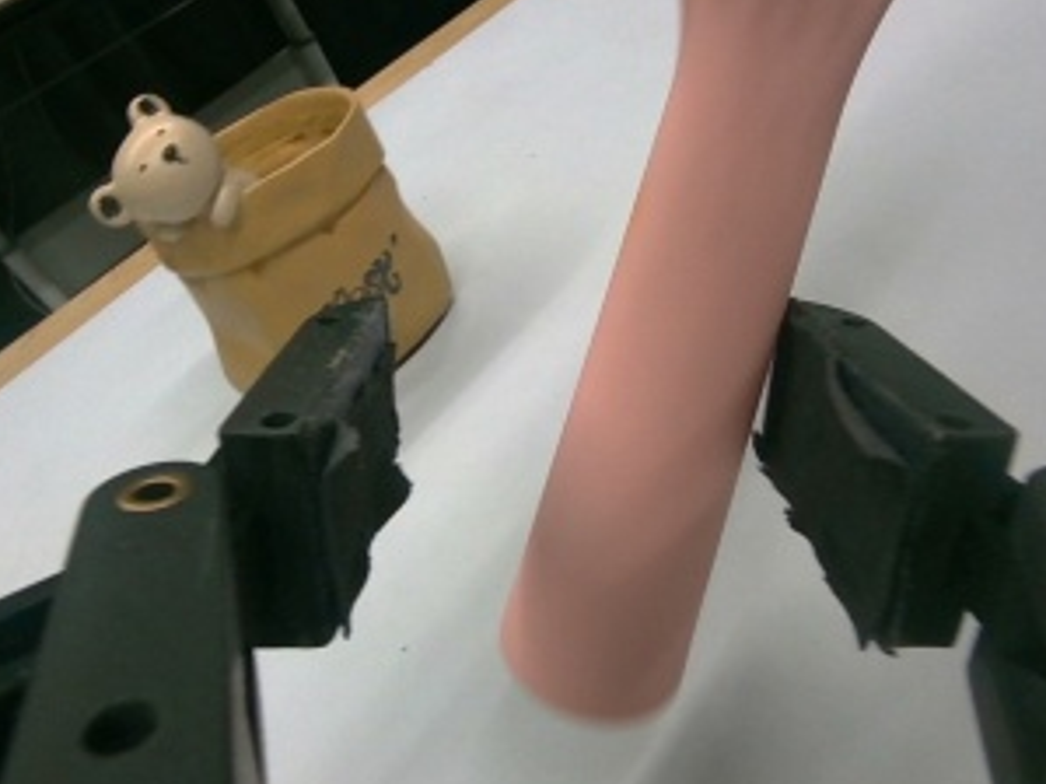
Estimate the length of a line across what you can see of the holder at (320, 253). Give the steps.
Actual span ≈ 7.0 cm
Edges: (180, 276), (387, 167)
Apparent span = √((387 - 180)² + (276 - 167)²) = 234 px
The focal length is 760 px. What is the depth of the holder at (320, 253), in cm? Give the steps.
Distance = focal length × actual span / apparent span = 760 × 7.0 / 234 = 22.7 cm
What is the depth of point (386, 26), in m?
1.826
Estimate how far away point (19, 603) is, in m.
0.071
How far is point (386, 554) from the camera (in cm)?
20.4
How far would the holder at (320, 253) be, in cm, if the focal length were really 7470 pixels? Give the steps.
Distance = focal length × actual span / apparent span = 7470 × 7.0 / 234 = 223.5 cm
